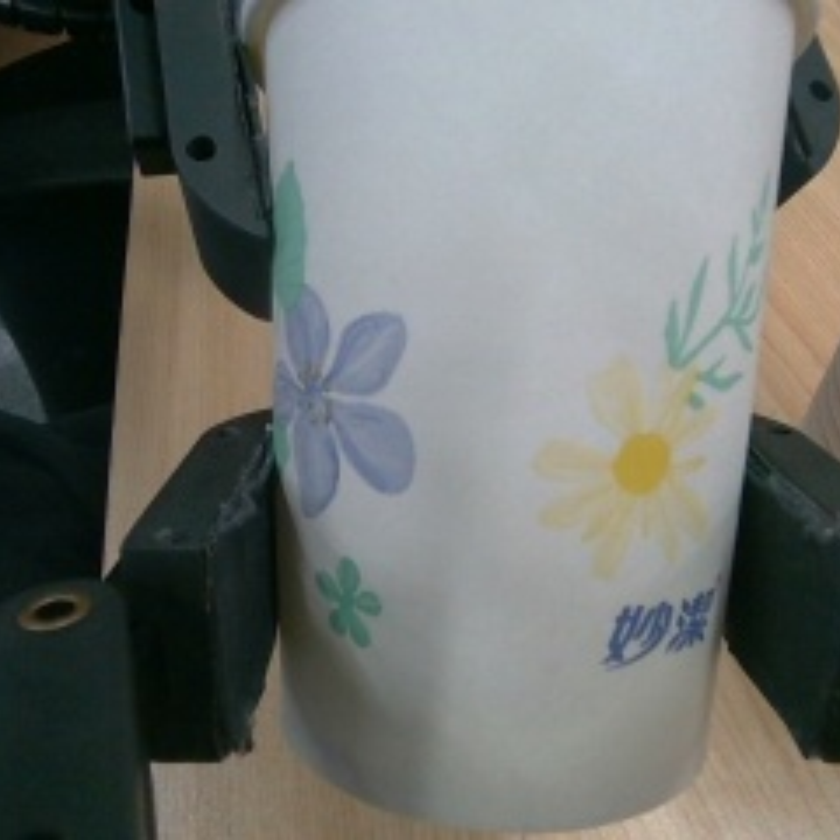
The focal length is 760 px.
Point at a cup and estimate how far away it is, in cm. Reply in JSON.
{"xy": [505, 316], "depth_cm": 6.8}
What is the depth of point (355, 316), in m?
0.072
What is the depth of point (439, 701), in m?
0.076
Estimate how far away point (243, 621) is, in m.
0.075
